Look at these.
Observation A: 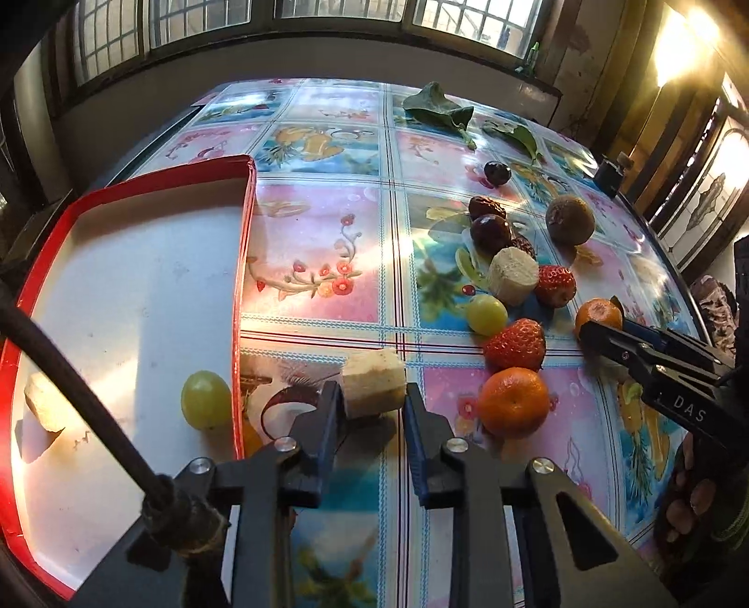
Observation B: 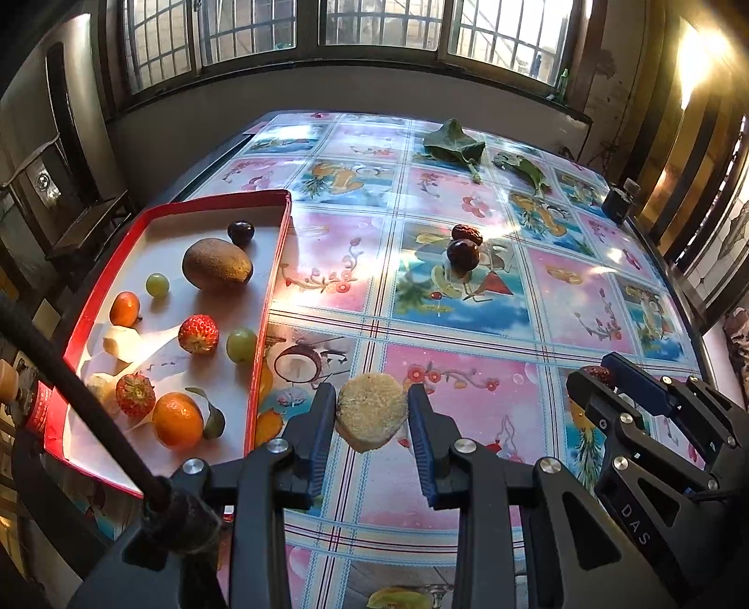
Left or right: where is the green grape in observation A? left
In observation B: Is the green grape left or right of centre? left
